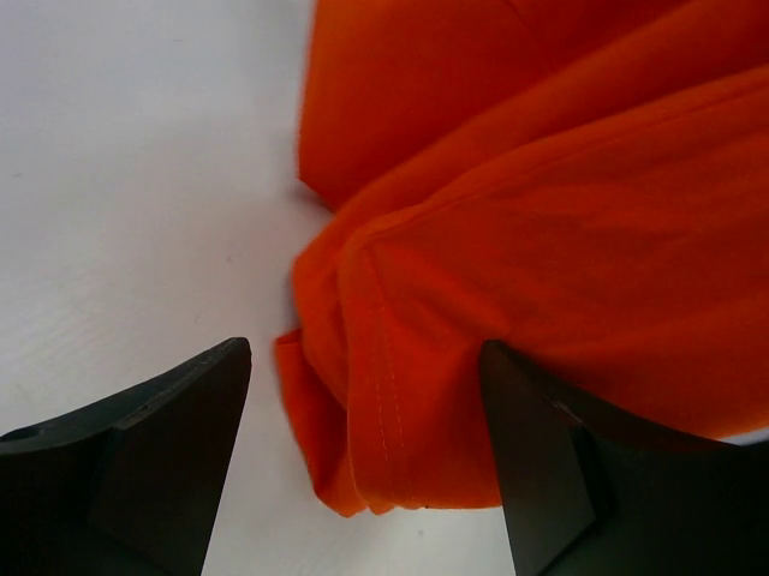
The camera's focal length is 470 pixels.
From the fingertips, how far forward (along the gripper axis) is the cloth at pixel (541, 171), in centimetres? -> That'd be 1.4 centimetres.
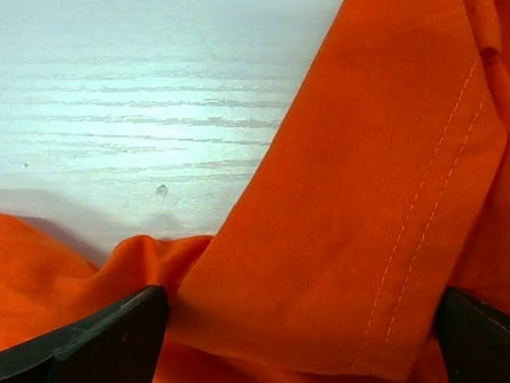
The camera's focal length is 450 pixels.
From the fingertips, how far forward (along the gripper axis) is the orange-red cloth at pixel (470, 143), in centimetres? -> That'd be 2.6 centimetres.
